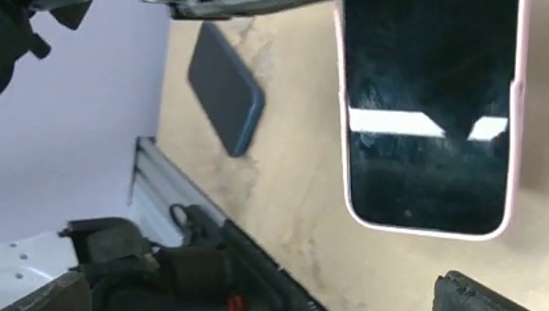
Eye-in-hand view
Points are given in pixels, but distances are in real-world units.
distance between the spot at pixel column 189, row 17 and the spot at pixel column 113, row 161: 538 mm.
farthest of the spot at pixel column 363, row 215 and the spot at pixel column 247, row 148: The spot at pixel column 247, row 148.
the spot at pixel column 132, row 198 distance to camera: 789 mm.
